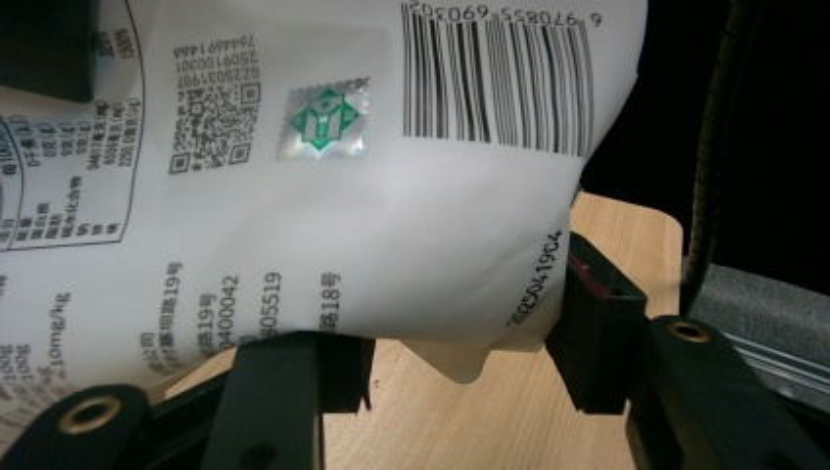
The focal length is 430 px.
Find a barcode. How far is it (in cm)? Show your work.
Pixel: (496, 73)
Endpoints: (403, 71), (592, 90)
Size in the image = sqrt((592 - 403)**2 + (90 - 71)**2) = 190 px
Physical size ~ 3.0 cm
Distance = focal length * physical size / size in the image = 430 * 3.0 / 190 = 6.8 cm
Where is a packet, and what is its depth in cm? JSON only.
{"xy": [306, 175], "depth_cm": 6.8}
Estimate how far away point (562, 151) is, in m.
0.067
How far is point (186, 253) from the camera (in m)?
0.068
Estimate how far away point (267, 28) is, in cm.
7.2
